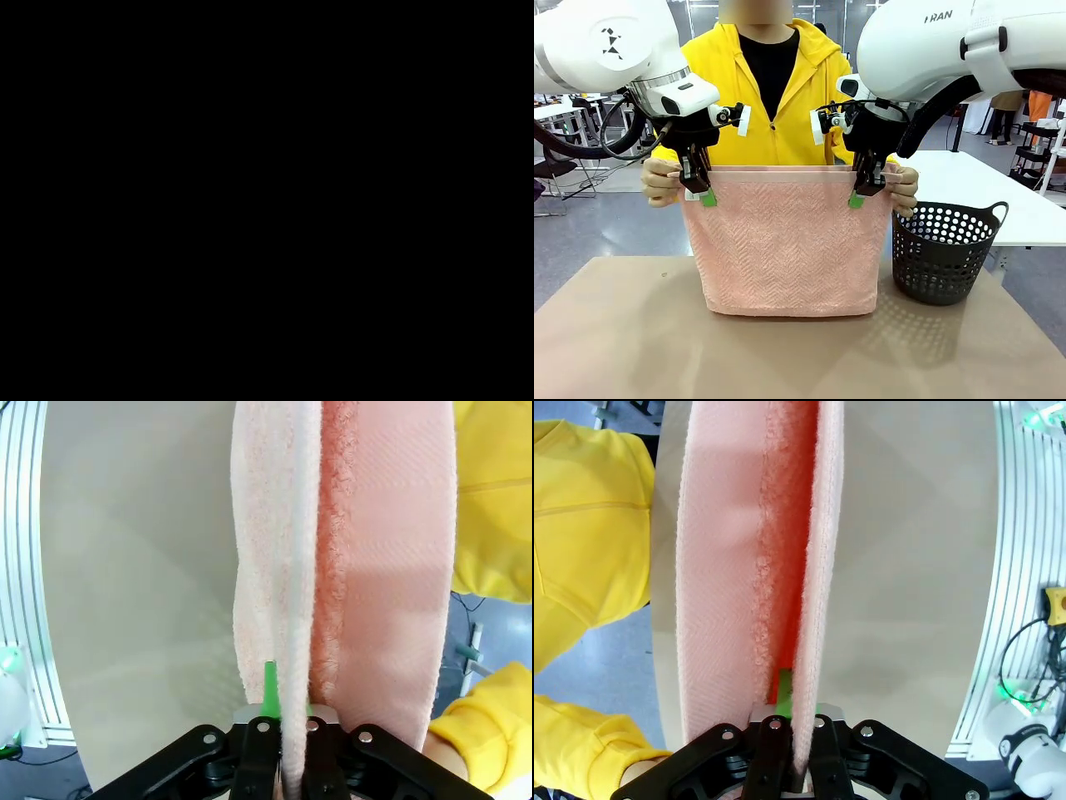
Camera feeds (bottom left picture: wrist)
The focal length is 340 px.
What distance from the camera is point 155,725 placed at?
492 mm

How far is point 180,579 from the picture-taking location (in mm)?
452

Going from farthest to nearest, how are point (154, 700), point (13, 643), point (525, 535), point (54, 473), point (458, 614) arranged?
point (458, 614) → point (13, 643) → point (154, 700) → point (54, 473) → point (525, 535)

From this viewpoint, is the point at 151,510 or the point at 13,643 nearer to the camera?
the point at 151,510

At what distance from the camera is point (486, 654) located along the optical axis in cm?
178.2

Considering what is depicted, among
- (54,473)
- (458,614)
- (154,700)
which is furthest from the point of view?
(458,614)

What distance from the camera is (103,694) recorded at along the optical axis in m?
0.46

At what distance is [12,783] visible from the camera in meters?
1.35

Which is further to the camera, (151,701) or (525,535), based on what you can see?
(151,701)

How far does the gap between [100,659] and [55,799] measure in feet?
5.73

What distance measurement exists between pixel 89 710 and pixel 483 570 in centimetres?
64.3

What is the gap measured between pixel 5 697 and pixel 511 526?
35.40 inches

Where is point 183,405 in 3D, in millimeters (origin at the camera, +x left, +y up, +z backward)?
(115, 266, -398)

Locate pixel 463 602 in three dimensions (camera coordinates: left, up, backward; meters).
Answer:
(-1.102, -0.011, -1.659)

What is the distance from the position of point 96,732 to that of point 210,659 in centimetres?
23.6

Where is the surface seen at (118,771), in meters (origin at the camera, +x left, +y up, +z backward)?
(0.258, -0.298, -0.497)

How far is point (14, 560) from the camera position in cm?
50.8

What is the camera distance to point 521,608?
178.3 centimetres

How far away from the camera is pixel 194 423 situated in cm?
40.8

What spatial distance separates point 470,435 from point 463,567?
0.21 meters

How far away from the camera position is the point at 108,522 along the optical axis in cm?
41.3

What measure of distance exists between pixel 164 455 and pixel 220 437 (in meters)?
0.08

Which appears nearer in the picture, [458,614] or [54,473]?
[54,473]
